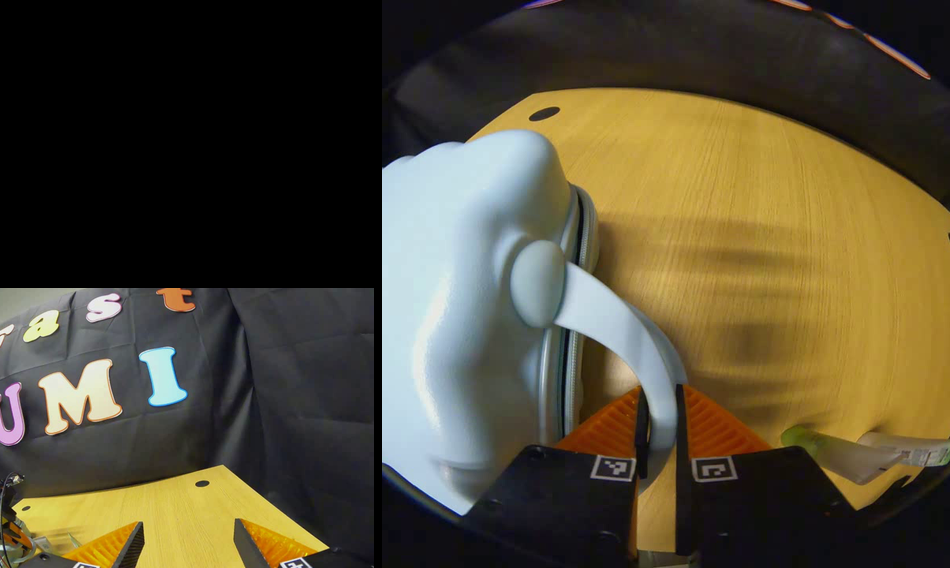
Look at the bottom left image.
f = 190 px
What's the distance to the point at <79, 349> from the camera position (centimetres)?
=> About 70 centimetres.
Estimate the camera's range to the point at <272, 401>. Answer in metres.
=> About 0.77 metres.
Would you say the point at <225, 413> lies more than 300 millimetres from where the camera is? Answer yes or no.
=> Yes.
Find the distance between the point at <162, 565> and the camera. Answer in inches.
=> About 11 inches.
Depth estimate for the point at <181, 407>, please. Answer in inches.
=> About 31 inches.
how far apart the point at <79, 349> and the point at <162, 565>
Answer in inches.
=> About 39 inches.
